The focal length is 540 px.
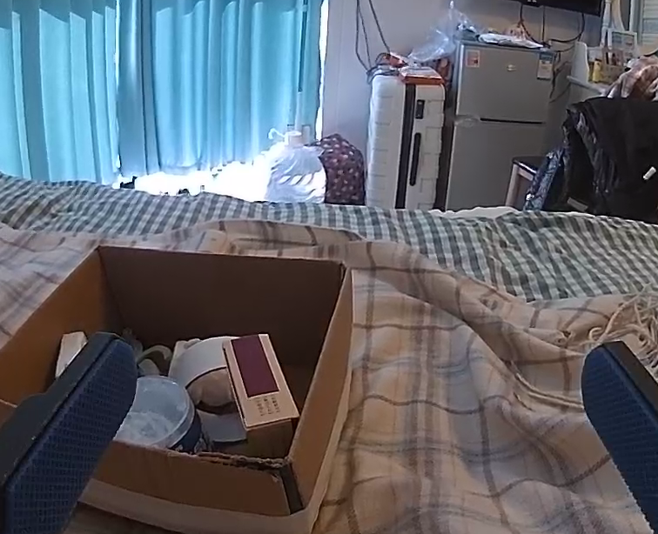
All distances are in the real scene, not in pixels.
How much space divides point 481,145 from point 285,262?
1832mm

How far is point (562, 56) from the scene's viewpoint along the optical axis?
7.142ft

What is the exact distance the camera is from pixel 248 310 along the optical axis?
0.436m

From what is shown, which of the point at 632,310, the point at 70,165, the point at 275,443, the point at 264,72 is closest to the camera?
the point at 275,443

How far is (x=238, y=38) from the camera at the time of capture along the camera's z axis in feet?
7.610

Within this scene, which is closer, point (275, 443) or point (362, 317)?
point (275, 443)

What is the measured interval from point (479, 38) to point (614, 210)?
3.255 ft

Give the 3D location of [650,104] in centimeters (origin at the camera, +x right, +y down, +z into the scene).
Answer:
(91.9, -43.6, 128.4)

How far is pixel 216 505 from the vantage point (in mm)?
275

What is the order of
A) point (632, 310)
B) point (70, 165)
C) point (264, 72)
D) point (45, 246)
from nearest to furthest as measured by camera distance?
1. point (632, 310)
2. point (45, 246)
3. point (70, 165)
4. point (264, 72)

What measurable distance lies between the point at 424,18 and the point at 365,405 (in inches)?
85.32

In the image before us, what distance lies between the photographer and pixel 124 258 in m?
0.431

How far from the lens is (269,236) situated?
24.19 inches

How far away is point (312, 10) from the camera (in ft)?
7.447

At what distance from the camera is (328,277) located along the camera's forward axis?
0.405m

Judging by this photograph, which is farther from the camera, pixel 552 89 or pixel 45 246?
pixel 552 89

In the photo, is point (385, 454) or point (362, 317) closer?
point (385, 454)

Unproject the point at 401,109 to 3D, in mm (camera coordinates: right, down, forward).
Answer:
(276, -599, 1974)

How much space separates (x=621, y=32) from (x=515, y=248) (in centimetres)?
206.2

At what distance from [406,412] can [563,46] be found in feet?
7.684

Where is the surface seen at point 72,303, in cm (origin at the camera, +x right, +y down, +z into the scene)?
(-20.5, 3.5, 39.7)

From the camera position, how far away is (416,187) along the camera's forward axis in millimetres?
2138

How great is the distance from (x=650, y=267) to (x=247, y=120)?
7.208 ft
